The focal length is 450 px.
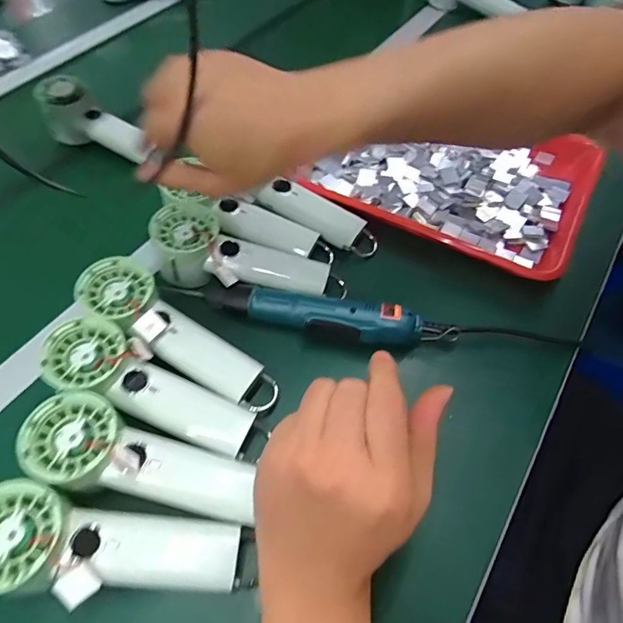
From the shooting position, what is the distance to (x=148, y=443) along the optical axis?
1.108 ft

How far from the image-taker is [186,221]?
443mm

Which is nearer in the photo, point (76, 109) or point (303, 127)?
point (303, 127)

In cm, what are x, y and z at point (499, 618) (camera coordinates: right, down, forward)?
(20.8, 34.0, 49.4)

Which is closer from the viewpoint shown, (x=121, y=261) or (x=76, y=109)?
(x=121, y=261)

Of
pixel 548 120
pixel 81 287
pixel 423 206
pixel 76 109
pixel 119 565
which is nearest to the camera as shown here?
pixel 119 565

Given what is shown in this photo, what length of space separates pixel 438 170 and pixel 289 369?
0.966 feet

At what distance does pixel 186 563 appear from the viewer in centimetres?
30.0

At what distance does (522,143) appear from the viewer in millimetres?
356

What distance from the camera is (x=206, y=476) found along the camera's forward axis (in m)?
0.328

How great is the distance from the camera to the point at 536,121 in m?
0.335

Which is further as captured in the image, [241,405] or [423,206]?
[423,206]

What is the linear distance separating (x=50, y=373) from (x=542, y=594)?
1.793 ft

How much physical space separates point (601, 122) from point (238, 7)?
1.144 metres

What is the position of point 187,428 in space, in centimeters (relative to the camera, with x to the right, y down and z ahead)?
(-9.7, 9.1, 35.0)

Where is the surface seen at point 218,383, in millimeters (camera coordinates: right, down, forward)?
(-78, 60, 376)

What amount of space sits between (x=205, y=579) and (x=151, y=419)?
121 mm

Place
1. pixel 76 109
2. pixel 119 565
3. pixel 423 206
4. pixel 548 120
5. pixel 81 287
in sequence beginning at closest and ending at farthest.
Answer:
1. pixel 119 565
2. pixel 548 120
3. pixel 81 287
4. pixel 423 206
5. pixel 76 109

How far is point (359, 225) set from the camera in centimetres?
48.0

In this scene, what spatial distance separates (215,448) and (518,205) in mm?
416

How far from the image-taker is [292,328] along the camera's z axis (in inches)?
16.76

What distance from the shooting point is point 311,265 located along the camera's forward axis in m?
0.447

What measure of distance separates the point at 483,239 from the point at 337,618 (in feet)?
1.246
